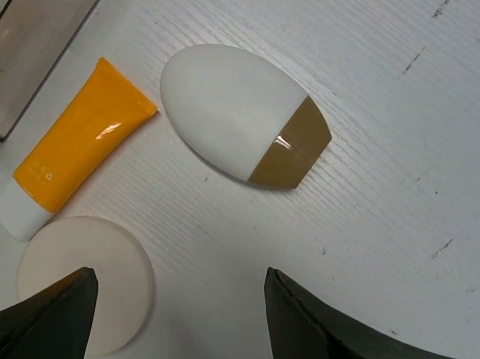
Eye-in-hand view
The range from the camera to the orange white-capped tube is 23.2 cm.
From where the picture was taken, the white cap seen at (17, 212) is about 24.1 cm away.
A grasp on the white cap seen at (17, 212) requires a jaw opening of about 3.0 cm.
